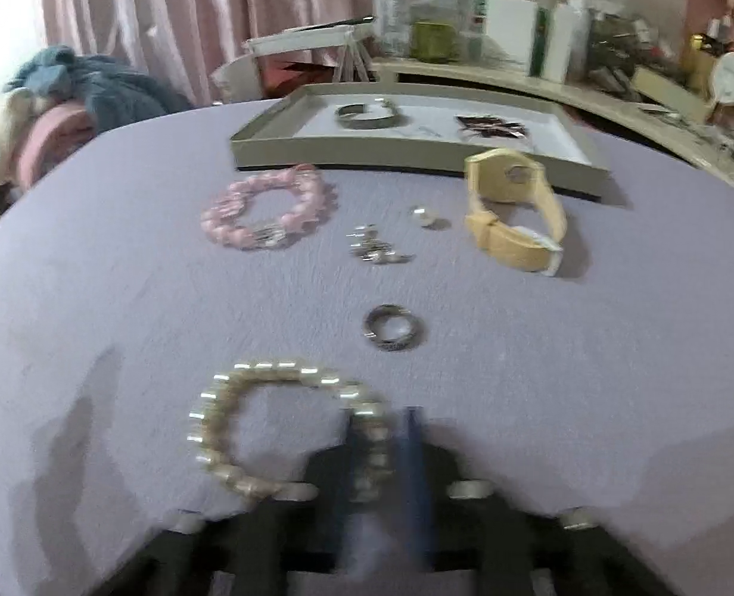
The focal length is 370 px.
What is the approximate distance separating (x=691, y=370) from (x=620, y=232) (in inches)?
4.47

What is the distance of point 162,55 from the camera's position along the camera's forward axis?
3.047ft

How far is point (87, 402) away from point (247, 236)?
0.127 m

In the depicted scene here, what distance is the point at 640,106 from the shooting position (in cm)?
59.3

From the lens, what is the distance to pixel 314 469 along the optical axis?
0.081 meters

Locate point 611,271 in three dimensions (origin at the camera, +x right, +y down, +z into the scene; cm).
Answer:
(14.2, -1.9, 18.0)

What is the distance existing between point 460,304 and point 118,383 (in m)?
0.168

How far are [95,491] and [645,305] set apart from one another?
286 millimetres

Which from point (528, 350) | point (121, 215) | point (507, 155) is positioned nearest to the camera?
point (528, 350)

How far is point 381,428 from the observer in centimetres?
12.6

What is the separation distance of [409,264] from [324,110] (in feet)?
0.945

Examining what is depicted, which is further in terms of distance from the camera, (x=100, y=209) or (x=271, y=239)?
(x=100, y=209)

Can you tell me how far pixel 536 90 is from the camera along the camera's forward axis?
588 mm

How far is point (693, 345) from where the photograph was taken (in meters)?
0.140

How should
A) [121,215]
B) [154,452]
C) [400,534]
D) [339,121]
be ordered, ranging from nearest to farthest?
1. [400,534]
2. [154,452]
3. [121,215]
4. [339,121]

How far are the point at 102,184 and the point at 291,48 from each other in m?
0.487

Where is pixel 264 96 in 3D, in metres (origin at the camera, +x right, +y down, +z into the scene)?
(-0.221, -0.438, 0.686)

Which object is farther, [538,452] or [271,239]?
[271,239]

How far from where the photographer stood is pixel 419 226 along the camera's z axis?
0.688 feet

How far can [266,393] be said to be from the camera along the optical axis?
138 mm

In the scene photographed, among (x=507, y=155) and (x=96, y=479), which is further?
(x=507, y=155)

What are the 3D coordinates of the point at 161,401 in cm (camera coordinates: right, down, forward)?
(-8.9, 4.2, 13.7)

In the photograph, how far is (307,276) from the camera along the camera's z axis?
0.605ft
